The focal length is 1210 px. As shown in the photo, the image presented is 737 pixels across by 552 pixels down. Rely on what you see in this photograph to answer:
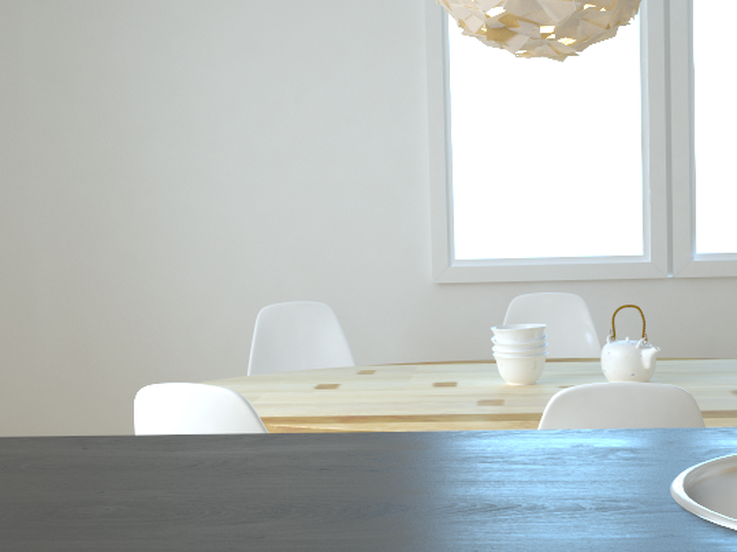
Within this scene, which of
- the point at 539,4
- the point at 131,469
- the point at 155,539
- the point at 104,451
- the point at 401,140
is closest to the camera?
the point at 155,539

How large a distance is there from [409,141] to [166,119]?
1.00 m

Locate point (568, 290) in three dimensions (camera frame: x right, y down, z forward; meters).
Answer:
(0.80, 0.06, 4.82)

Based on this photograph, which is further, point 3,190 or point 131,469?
point 3,190

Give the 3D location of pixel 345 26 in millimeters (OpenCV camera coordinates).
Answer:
(-92, -998, 4851)

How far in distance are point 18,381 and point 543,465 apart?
417cm

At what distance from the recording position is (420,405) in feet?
9.84

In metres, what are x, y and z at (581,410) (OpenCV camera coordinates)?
(0.38, 0.24, 2.15)

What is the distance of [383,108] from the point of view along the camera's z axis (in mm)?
4855

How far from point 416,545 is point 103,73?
4.26 m

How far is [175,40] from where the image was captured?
4.93 metres

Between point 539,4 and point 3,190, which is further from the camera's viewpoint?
point 3,190

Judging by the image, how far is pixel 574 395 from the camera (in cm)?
215

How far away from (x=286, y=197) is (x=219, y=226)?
301 mm

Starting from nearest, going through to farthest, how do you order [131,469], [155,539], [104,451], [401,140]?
[155,539] → [131,469] → [104,451] → [401,140]

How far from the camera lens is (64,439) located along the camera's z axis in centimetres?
152

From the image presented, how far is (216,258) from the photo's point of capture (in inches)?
196

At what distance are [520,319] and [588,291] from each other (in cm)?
74

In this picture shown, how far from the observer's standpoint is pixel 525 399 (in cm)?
302

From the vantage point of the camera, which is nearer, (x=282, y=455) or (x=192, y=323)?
(x=282, y=455)

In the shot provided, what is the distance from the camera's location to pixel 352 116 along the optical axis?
487 cm

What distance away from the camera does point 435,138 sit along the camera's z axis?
479 centimetres

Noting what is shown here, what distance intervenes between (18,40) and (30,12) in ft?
0.40
